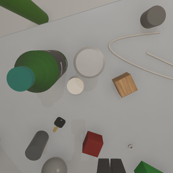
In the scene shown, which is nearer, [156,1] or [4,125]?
[156,1]

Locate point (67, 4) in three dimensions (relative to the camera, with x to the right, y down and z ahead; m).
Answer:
(-0.124, -0.528, 1.065)

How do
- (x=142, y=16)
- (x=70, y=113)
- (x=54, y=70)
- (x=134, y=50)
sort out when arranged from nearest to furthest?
(x=54, y=70) → (x=142, y=16) → (x=134, y=50) → (x=70, y=113)

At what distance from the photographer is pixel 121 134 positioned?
1.463ft

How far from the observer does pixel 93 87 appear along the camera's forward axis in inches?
16.43

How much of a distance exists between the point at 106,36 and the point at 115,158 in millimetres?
330

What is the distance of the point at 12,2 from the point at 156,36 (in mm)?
511

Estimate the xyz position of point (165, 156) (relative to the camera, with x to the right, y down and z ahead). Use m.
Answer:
(0.223, 0.199, 0.461)

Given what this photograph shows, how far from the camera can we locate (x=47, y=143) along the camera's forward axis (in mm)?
453

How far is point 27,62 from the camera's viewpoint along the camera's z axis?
0.227 m

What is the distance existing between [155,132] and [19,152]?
0.376m

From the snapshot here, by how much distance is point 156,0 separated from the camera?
37.2cm

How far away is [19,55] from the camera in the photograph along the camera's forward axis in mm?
401

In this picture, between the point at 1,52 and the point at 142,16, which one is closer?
the point at 142,16

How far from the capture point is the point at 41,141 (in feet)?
1.310

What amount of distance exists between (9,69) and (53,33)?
0.139 m

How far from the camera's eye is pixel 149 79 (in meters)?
0.412
